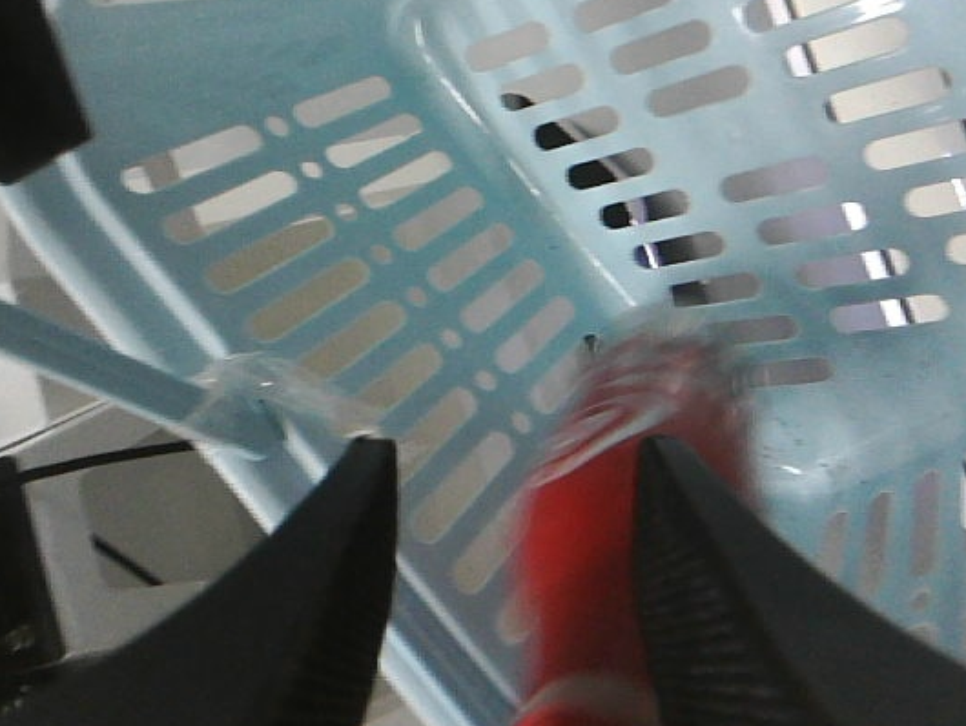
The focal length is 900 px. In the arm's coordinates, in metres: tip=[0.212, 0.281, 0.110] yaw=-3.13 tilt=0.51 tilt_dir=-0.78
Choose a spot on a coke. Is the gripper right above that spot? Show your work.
Coke: pixel (598, 564)
Where the gripper would land: (655, 412)
Gap right in the picture ~ 0.001 m
Gap up in the picture ~ -0.020 m
Picture right, in the arm's axes = (cos(yaw), sin(yaw)) = (cos(-3.13), sin(-3.13)) = (-1.000, -0.012)
Picture up, in the arm's axes = (-sin(yaw), cos(yaw)) = (0.012, -1.000)
Move = gap right * picture right + gap up * picture up = 0.001 * (-1.000, -0.012) + (-0.020) * (0.012, -1.000) = (-0.001, 0.020) m
Target = tip + move = (0.212, 0.281) + (-0.001, 0.020) = (0.211, 0.301) m
Distance to move = sqrt((-0.001)**2 + 0.020**2) = 0.02002 m
Lined up (within 0.02 m)? 0.02002 >= 0.02, so no
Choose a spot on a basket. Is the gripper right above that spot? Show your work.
Basket: pixel (299, 90)
Where the gripper would land: (655, 412)
Gap right in the picture ~ -0.141 m
Gap up in the picture ~ 0.093 m
Picture right, in the arm's axes = (cos(yaw), sin(yaw)) = (cos(-3.13), sin(-3.13)) = (-1.000, -0.012)
Picture up, in the arm's axes = (-sin(yaw), cos(yaw)) = (0.012, -1.000)
Move = gap right * picture right + gap up * picture up = -0.141 * (-1.000, -0.012) + 0.093 * (0.012, -1.000) = (0.142, -0.091) m
Target = tip + move = (0.212, 0.281) + (0.142, -0.091) = (0.354, 0.190) m
Distance to move = sqrt(0.142**2 + (-0.091)**2) = 0.169 m
Lined up (within 0.02 m)? 0.169 >= 0.02, so no
